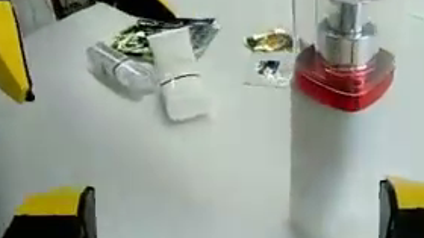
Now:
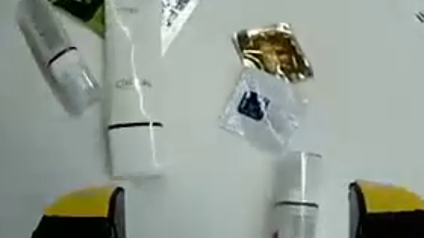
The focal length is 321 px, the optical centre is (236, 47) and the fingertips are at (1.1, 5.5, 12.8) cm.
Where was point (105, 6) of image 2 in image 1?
[150, 46]
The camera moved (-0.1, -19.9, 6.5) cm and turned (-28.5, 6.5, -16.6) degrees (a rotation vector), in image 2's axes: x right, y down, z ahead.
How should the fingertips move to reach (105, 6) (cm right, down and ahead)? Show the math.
In image 1: (150, 46)
Lens distortion: large, but it has little effect on this depth
Without the rotation = (150, 46) rotated by (28.5, -6.5, 16.6) degrees = (123, -169)
Disparity in y = -169 - 6 = -175 px
Pixels from centre = -169 - 47 = -216 px
Depth = (focal length * move down - pixels from centre * move ahead) / disparity = (321 * (-19.9) - (-216) * 6.5) / (-175) = (-6387.9 - (-1404)) / (-175) = -4983.9 / (-175) = 28.5 cm
Right of the camera ~ -12.4 cm
Down from the camera ~ -3.9 cm
From the fingertips = (right, down, depth) - fingertips = (-12.4, -3.9, 28.5) - (1.1, 5.5, 12.8) = (-13.5, -9.4, 15.7) cm
Would the fingertips close on that exact spot? no
